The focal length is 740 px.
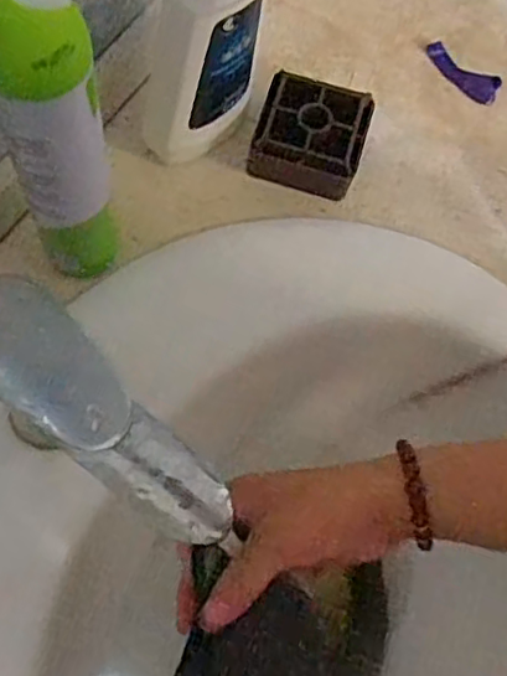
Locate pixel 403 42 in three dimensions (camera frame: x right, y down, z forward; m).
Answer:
(0.128, -0.253, 0.619)

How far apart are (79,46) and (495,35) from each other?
0.45 m

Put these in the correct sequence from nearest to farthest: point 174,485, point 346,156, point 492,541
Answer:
point 174,485, point 492,541, point 346,156

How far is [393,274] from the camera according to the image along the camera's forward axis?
0.54m

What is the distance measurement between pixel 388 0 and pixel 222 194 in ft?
0.83

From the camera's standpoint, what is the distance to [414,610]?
518mm

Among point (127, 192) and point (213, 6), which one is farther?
point (127, 192)

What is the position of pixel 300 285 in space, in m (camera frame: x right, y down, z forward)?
(0.033, -0.039, 0.535)

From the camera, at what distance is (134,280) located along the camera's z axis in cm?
52.3

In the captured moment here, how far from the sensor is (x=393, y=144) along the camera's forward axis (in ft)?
1.89

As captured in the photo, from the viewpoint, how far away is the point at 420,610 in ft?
1.70

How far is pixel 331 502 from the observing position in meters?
0.42

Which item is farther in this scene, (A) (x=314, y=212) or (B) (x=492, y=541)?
(A) (x=314, y=212)

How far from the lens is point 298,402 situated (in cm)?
55.3

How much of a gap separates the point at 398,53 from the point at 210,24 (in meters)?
0.24

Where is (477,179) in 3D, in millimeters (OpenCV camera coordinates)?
(173, -124, 576)

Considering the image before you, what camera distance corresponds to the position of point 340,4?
0.63 meters

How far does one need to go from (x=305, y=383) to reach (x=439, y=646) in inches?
7.33

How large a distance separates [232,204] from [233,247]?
0.04 m

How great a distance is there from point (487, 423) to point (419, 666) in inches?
6.50

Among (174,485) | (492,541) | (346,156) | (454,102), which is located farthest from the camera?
(454,102)

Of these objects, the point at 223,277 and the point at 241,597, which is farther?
the point at 223,277

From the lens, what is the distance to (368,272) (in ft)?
1.77
